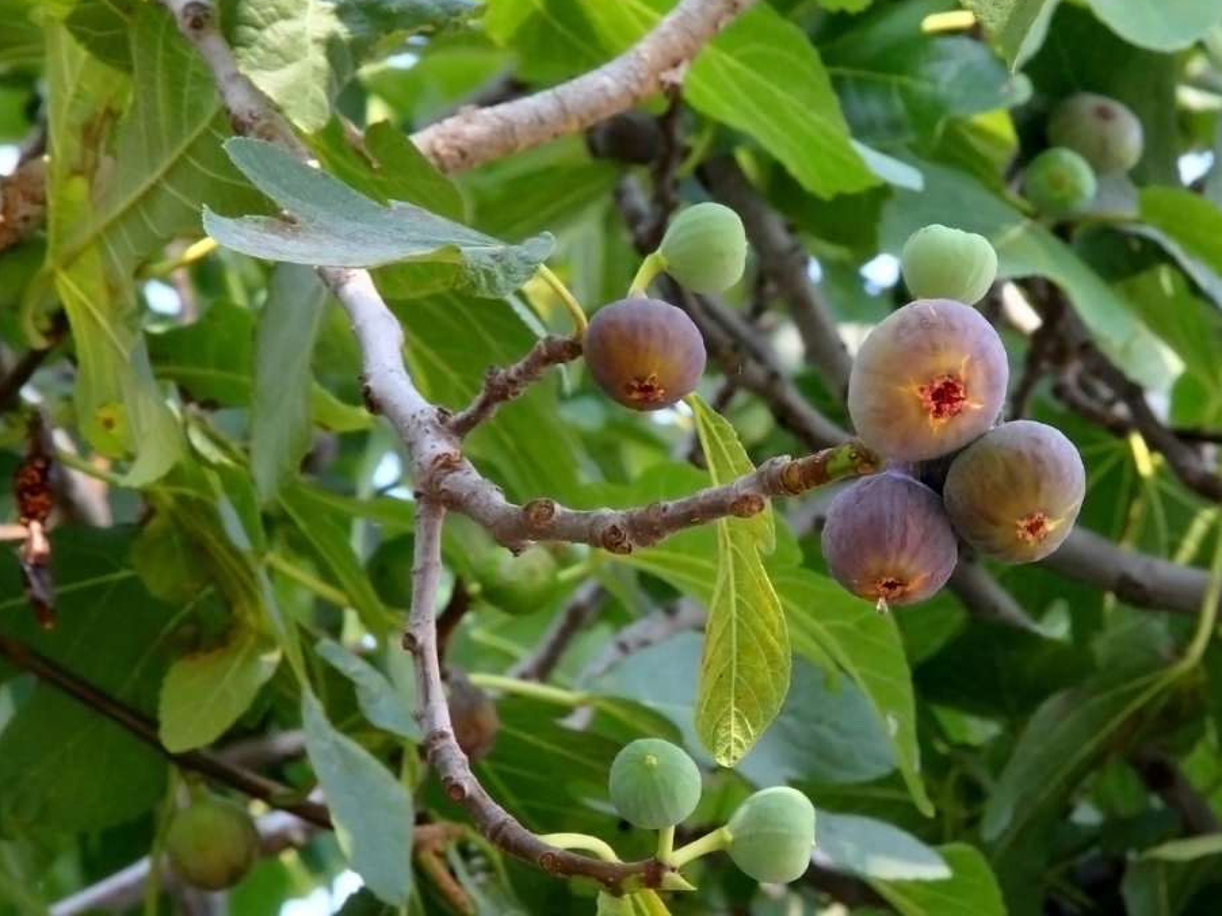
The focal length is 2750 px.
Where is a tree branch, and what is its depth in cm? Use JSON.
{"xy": [446, 735], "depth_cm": 79.3}
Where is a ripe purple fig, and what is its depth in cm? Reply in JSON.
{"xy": [927, 382], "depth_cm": 73.6}
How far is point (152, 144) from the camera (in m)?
1.060
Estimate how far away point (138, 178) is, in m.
1.069
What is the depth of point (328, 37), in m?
0.987
